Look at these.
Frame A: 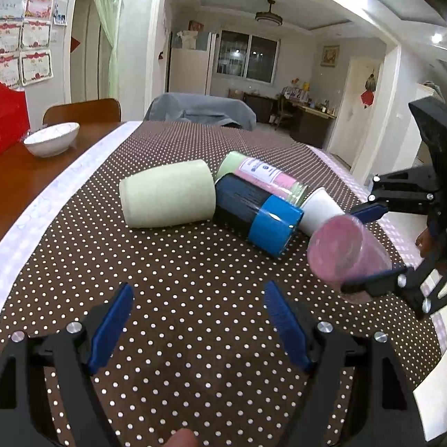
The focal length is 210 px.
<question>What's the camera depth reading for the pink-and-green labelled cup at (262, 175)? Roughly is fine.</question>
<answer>In this image, the depth of the pink-and-green labelled cup at (262, 175) is roughly 282 mm.</answer>
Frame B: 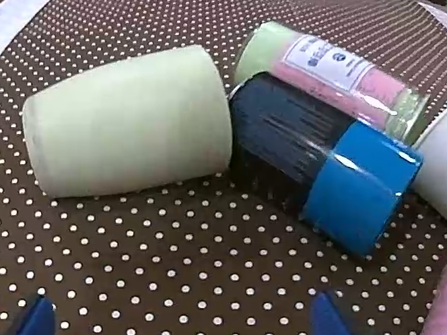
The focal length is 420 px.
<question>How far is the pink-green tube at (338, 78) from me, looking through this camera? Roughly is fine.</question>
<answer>From where the picture was taken, the pink-green tube at (338, 78) is about 245 mm away.</answer>
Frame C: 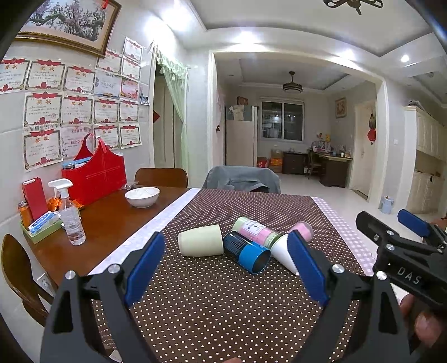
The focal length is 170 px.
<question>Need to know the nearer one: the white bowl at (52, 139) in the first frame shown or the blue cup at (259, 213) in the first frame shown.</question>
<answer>Depth-wise, of the white bowl at (52, 139) in the first frame shown and the blue cup at (259, 213) in the first frame shown, the nearer is the blue cup.</answer>
